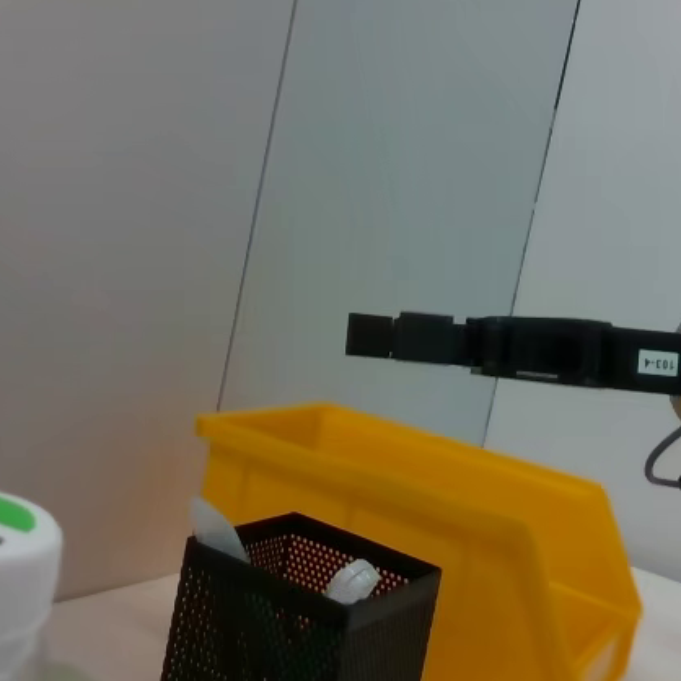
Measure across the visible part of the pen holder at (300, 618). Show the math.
True span ~ 9.5 cm
Opposite edges: (175, 605), (434, 605)
Apparent span = 434 - 175 = 259 px
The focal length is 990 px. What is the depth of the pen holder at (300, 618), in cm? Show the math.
Distance from the camera = focal length * true span / apparent span = 990 * 9.5 / 259 = 36.3 cm
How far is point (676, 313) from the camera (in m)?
0.875
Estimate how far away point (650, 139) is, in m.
0.893
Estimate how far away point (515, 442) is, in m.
0.949
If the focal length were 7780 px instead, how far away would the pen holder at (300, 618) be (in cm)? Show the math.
Distance from the camera = focal length * true span / apparent span = 7780 * 9.5 / 259 = 285.4 cm
